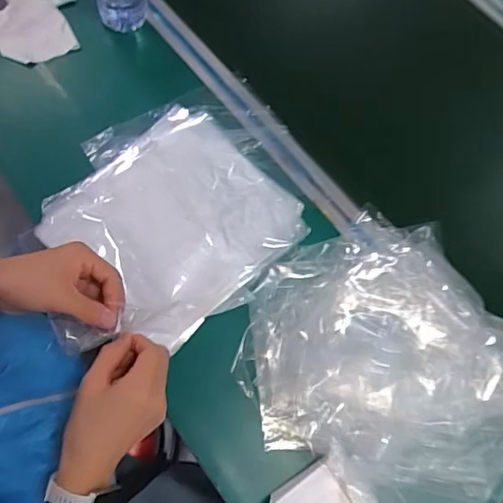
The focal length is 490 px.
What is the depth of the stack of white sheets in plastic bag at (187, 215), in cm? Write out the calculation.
Opposite edges: (117, 329), (281, 187)
Physical span ≈ 26.8 cm
Apparent span = √((281 − 117)² + (329 − 187)²) = 217 px
Distance from the camera = focal length × physical span / apparent span = 490 × 26.8 / 217 = 60.5 cm
